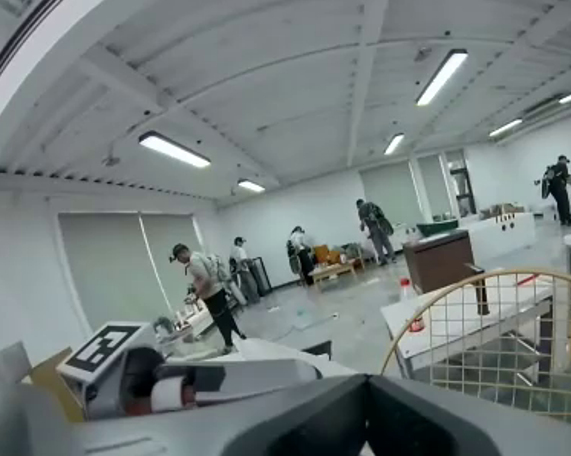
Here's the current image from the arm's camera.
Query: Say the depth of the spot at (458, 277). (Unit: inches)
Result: Estimated at 85.6 in.
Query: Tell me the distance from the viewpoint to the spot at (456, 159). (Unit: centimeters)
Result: About 416.7 cm from the camera.
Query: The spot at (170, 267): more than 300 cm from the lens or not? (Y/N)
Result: Y
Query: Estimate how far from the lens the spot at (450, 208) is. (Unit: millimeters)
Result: I'd estimate 4244 mm.
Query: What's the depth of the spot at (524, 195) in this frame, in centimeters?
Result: 342.7 cm, roughly.
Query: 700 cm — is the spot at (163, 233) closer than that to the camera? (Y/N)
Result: Y
